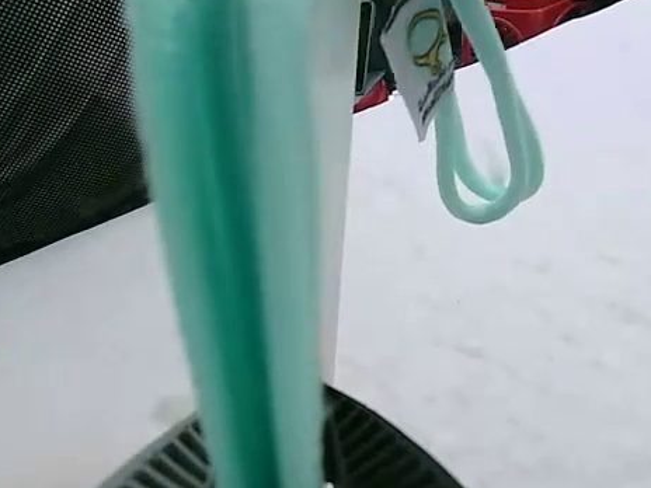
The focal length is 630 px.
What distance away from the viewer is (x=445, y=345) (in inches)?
11.19

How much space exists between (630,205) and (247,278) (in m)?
0.29

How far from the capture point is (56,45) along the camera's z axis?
0.54 metres

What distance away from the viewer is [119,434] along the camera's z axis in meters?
0.29

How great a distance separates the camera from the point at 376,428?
0.12m

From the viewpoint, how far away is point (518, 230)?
0.33m

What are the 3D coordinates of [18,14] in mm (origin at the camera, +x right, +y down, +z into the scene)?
(-244, -182, 510)

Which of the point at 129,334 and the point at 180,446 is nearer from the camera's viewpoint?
the point at 180,446

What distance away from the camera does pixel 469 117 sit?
43.9cm

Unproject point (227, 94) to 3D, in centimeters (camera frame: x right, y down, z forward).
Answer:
(-1.1, -1.8, 7.5)

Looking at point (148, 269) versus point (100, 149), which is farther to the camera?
point (100, 149)

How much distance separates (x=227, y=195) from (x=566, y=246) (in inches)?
10.65

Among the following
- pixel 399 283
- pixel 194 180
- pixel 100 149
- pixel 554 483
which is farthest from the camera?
pixel 100 149

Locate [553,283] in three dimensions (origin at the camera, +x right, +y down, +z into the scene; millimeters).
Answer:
(106, 19, 298)

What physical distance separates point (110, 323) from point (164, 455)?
26.8 centimetres

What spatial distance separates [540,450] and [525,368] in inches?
1.53

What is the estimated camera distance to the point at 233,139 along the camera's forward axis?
77 millimetres

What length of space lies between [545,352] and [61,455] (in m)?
0.22

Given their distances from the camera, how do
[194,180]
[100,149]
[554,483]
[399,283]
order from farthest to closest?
[100,149]
[399,283]
[554,483]
[194,180]

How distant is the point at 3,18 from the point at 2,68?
0.137ft

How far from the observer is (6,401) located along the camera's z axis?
0.33 metres

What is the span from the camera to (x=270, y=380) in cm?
8.7

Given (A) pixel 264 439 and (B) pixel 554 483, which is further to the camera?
(B) pixel 554 483
